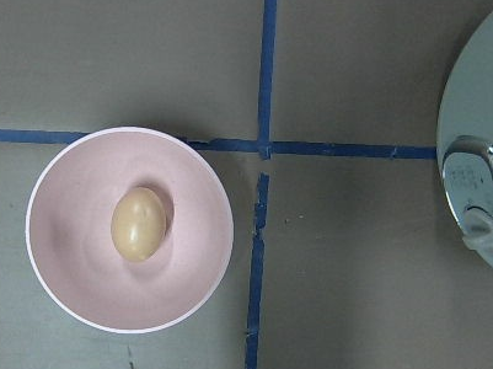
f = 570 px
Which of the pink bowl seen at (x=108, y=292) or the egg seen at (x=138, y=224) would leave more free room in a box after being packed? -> the egg
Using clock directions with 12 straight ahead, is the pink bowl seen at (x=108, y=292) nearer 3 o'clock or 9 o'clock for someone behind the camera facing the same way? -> 9 o'clock
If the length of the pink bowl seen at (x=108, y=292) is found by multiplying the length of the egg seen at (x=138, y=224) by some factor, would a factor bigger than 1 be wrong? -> no
